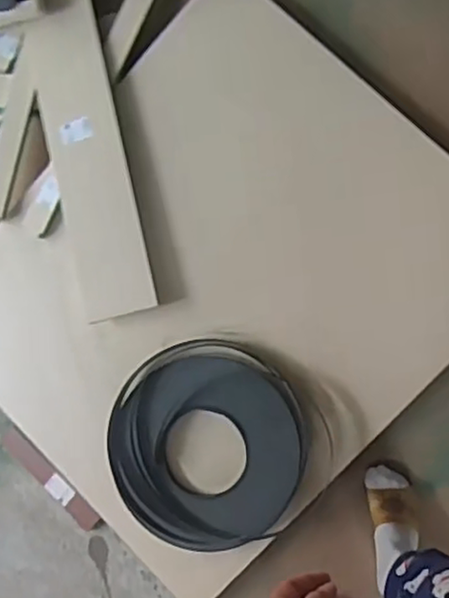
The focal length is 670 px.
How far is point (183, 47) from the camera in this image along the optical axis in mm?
1182

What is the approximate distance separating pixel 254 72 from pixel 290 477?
690mm

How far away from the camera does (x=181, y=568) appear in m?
1.201

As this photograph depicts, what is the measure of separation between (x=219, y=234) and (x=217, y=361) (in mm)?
223

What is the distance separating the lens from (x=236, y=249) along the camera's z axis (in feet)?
3.820

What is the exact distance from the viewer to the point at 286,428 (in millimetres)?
1146

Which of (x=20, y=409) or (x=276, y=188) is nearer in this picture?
(x=276, y=188)

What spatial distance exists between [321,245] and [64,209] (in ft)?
1.524

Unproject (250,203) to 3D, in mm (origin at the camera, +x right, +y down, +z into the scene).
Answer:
(46, -162, 1154)

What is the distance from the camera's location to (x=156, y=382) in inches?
47.13

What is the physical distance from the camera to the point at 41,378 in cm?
123.9

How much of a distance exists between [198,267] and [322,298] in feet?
0.731

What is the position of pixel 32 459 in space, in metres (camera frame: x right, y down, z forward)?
(-0.373, 0.312, 1.290)

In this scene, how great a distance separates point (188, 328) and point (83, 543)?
1.568ft

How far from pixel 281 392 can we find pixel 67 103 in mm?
632

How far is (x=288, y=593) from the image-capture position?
0.531 m

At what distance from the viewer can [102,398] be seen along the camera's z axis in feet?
3.955

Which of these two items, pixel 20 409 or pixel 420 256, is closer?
pixel 420 256

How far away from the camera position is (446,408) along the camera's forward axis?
1147 mm

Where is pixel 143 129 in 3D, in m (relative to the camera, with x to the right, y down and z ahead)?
(-0.141, -0.295, 1.197)
